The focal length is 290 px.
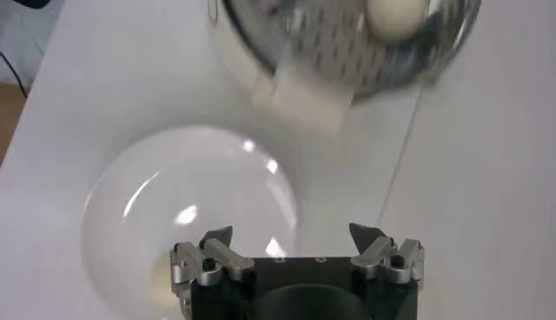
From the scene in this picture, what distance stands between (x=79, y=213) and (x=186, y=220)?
0.470 feet

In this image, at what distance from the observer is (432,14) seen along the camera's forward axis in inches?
13.58

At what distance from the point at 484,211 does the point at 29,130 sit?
0.633m

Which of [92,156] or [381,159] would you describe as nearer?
[92,156]

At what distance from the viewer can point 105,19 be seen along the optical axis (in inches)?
15.20

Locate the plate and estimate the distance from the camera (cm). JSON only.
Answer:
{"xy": [191, 209], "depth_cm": 44.1}

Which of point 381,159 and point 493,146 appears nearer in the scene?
point 493,146

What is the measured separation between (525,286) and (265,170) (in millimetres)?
366

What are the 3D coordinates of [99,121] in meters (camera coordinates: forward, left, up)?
(0.394, 0.251, 0.061)

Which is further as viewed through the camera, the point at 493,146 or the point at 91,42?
the point at 493,146

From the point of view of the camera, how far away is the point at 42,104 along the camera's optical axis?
37.0 cm

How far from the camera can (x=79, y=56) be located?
0.380 metres

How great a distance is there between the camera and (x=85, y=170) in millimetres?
393

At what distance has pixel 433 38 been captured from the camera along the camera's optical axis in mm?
344

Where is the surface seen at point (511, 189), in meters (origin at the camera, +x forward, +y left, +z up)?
(0.390, -0.319, -0.033)

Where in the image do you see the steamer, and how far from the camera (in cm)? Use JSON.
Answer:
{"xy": [347, 60], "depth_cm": 35.2}

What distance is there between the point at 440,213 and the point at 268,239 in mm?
289

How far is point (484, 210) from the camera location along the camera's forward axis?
41.1 centimetres

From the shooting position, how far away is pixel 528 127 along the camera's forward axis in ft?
1.302
